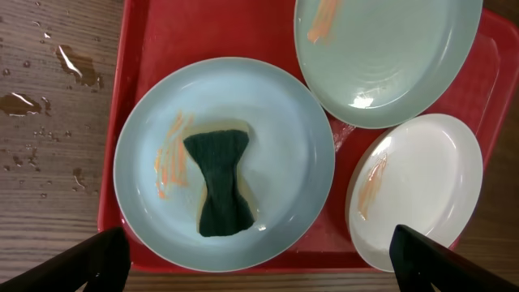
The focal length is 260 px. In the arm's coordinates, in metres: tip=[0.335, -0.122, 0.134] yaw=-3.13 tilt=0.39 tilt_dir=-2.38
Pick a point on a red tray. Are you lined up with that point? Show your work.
Red tray: at (179, 32)
Spot straight below the gripper: (215, 163)
Gap right in the picture: about -0.023 m
Gap up in the picture: about 0.098 m
Picture right, in the arm's axes = (cos(yaw), sin(yaw)) = (cos(-3.13), sin(-3.13)) = (-1.000, -0.012)
Picture up, in the arm's axes = (-sin(yaw), cos(yaw)) = (0.012, -1.000)
Move = gap right * picture right + gap up * picture up = -0.023 * (-1.000, -0.012) + 0.098 * (0.012, -1.000) = (0.024, -0.098) m
Target = tip + move = (0.335, -0.122) + (0.024, -0.098) = (0.359, -0.220) m
Length of the move = sqrt(0.024^2 + (-0.098)^2) = 0.101 m
Lined up (within 0.02 m)? 0.101 >= 0.02, so no
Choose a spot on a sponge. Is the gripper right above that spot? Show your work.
Sponge: at (215, 142)
Spot straight below the gripper: (215, 163)
Gap right in the picture: about 0.000 m
Gap up in the picture: about 0.016 m
Picture right, in the arm's axes = (cos(yaw), sin(yaw)) = (cos(-3.13), sin(-3.13)) = (-1.000, -0.012)
Picture up, in the arm's axes = (-sin(yaw), cos(yaw)) = (0.012, -1.000)
Move = gap right * picture right + gap up * picture up = 0.000 * (-1.000, -0.012) + 0.016 * (0.012, -1.000) = (0.000, -0.016) m
Target = tip + move = (0.335, -0.122) + (0.000, -0.016) = (0.335, -0.138) m
Length of the move = sqrt(0.000^2 + (-0.016)^2) = 0.016 m
Lined up (within 0.02 m)? 0.016 < 0.02, so yes
